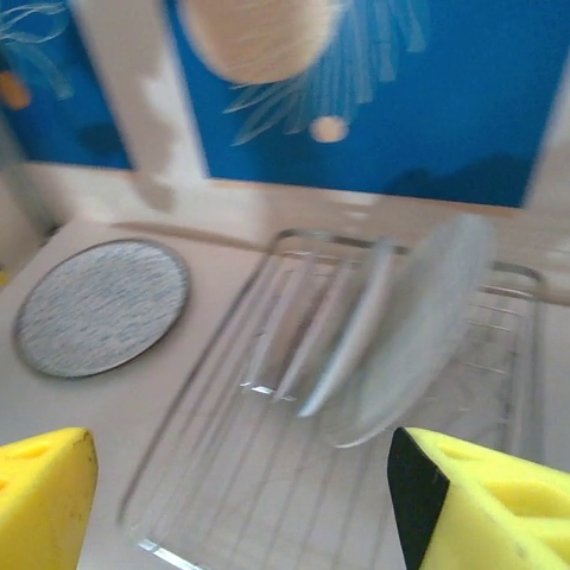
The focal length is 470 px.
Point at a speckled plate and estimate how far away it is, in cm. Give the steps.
Location: (106, 303)
Edge pixels: (19, 353), (183, 263)
Apparent size = √((183 - 19)² + (353 - 263)²) = 187 px
Actual size ≈ 26.8 cm
Depth = focal length · actual size / apparent size = 470 · 26.8 / 187 = 67.4 cm
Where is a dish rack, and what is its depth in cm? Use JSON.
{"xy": [241, 486], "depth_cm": 49.8}
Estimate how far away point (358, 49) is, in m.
0.478
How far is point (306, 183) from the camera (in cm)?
62.9
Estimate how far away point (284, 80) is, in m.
0.534
